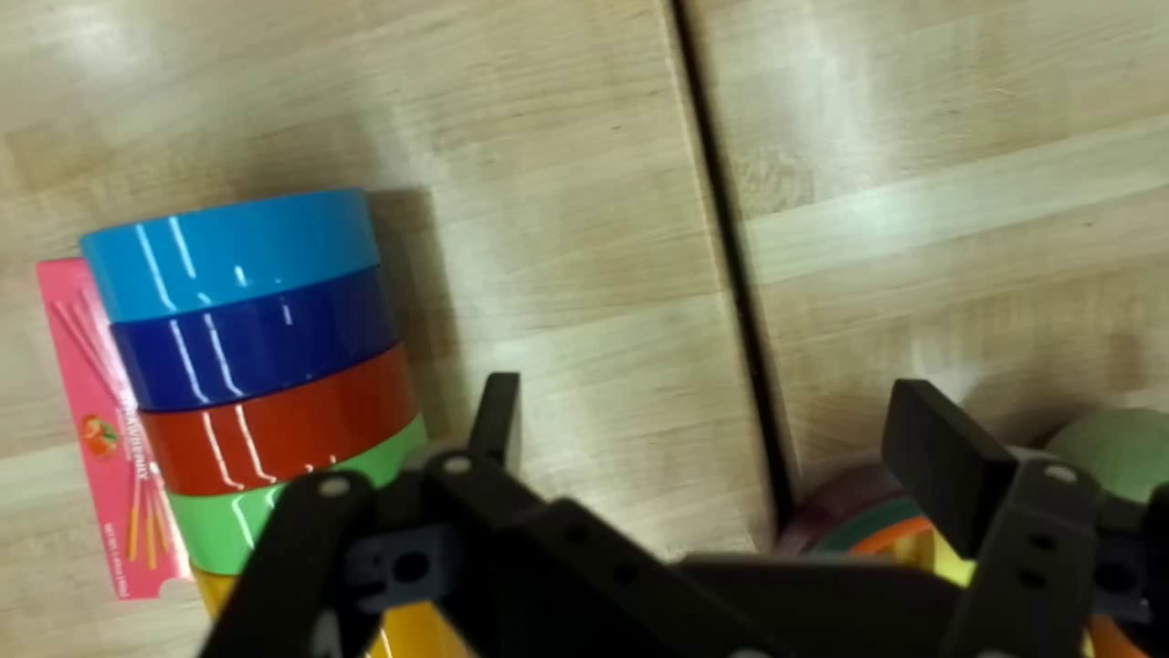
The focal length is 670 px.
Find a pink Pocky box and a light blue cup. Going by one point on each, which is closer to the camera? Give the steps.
Pink Pocky box: pixel (135, 519), depth ~ 27.8 cm
Light blue cup: pixel (188, 261), depth ~ 18.6 cm
Comparison: 18.6 < 27.8
Answer: light blue cup
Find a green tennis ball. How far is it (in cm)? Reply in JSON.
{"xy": [1114, 444], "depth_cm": 23.9}
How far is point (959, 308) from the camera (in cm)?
27.0
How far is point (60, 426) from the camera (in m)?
0.305
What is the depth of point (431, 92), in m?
0.268
